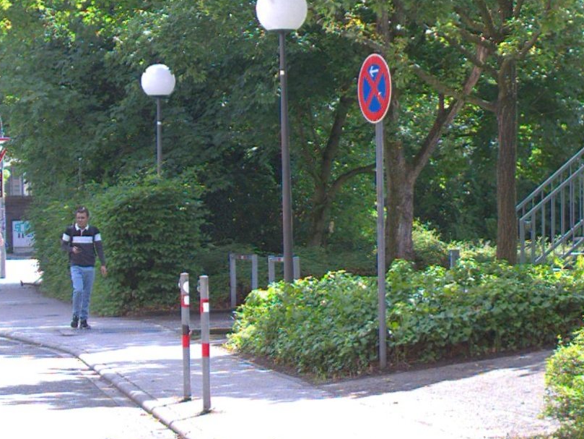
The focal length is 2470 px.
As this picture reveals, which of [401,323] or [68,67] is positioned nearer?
[401,323]

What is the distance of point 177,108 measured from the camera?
44875mm

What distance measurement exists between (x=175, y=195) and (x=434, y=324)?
54.6 ft

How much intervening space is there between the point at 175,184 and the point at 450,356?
1762cm

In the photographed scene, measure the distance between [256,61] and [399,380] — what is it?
2146cm

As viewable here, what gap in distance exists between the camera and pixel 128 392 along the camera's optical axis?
2229cm

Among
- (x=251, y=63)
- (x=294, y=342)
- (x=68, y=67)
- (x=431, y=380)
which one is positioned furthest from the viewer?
(x=68, y=67)

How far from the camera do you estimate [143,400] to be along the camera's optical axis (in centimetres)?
2140

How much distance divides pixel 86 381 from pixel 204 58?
1327cm

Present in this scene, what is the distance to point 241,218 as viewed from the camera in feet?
152

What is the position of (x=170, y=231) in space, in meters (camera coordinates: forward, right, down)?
(38.22, -1.87, 0.19)

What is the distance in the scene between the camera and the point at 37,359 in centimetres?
2790

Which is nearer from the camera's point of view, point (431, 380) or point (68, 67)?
point (431, 380)

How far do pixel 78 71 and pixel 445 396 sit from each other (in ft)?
93.8

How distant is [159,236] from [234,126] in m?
7.30

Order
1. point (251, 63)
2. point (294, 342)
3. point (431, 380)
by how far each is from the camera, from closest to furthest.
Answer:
point (431, 380) < point (294, 342) < point (251, 63)

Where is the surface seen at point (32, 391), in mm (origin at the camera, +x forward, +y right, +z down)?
(22556, -2369, 1561)

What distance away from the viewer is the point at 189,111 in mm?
44212

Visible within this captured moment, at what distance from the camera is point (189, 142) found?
44.0 metres

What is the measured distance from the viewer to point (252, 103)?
41.9m

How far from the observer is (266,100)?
3967cm

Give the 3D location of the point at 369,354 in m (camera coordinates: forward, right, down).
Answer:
(21.76, 0.68, 1.18)

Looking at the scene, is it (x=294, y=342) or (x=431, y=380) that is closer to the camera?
(x=431, y=380)
